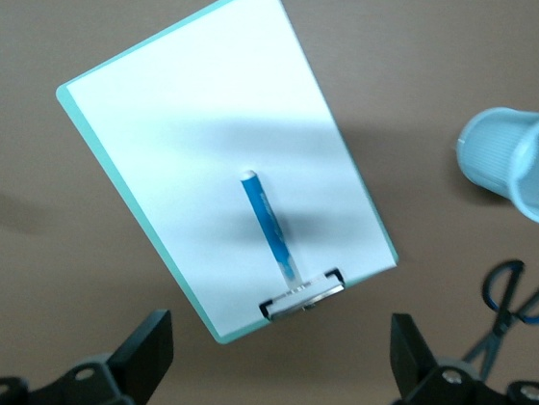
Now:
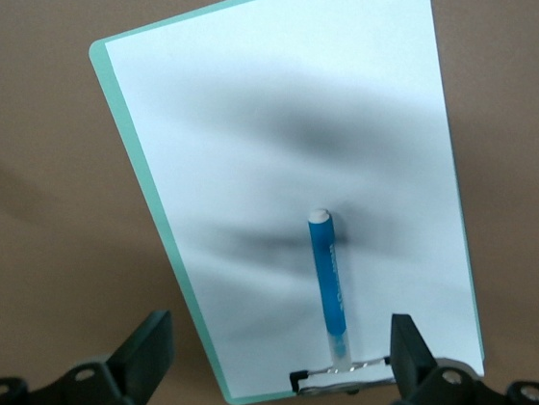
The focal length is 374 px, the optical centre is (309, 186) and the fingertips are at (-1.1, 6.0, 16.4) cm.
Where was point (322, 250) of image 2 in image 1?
[255, 199]
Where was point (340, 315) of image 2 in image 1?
[281, 245]
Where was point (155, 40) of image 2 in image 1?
[103, 78]
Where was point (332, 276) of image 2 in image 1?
[267, 216]
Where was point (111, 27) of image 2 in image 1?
[68, 74]
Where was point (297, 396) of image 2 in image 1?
[270, 323]
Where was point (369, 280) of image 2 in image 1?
[296, 215]
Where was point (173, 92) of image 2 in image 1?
[124, 112]
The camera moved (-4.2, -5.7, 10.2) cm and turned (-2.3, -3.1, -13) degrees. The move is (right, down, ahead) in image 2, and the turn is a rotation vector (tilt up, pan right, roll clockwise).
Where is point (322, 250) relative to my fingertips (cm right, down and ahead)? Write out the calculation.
Match in image 1: (255, 199)
Lens distortion: small
Corrected for the turn = (255, 199) rotated by (2.3, 3.1, 13) degrees = (276, 174)
Disparity in y = 174 - 250 = -76 px
Pixels from centre = 174 - 186 = -12 px
Depth = (focal length · move down - pixels from centre · move ahead) / disparity = (374 · (-5.7) - (-12) · 10.2) / (-76) = (-2131.8 - (-122.4)) / (-76) = -2009.4 / (-76) = 26.4 cm
Right of the camera = (x - centre x) · depth / focal length = (322 - 309) · 26.4 / 374 = 0.9 cm
Down from the camera = (y - centre y) · depth / focal length = (250 - 186) · 26.4 / 374 = 4.5 cm
From the fingertips = (right, down, depth) - fingertips = (0.9, 4.5, 26.4) - (-1.1, 6.0, 16.4) = (2.0, -1.5, 10.0) cm
Would the fingertips close on that exact spot? no
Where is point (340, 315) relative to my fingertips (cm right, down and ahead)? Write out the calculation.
Match in image 1: (281, 245)
Lens distortion: small
Corrected for the turn = (281, 245) rotated by (2.3, 3.1, 13) degrees = (290, 224)
Disparity in y = 224 - 315 = -91 px
Pixels from centre = 224 - 186 = 38 px
Depth = (focal length · move down - pixels from centre · move ahead) / disparity = (374 · (-5.7) - 38 · 10.2) / (-91) = (-2131.8 - 387.6) / (-91) = -2519.4 / (-91) = 27.7 cm
Right of the camera = (x - centre x) · depth / focal length = (340 - 309) · 27.7 / 374 = 2.3 cm
Down from the camera = (y - centre y) · depth / focal length = (315 - 186) · 27.7 / 374 = 9.6 cm
From the fingertips = (right, down, depth) - fingertips = (2.3, 9.6, 27.7) - (-1.1, 6.0, 16.4) = (3.4, 3.6, 11.3) cm
Would the fingertips close on that exact spot? no
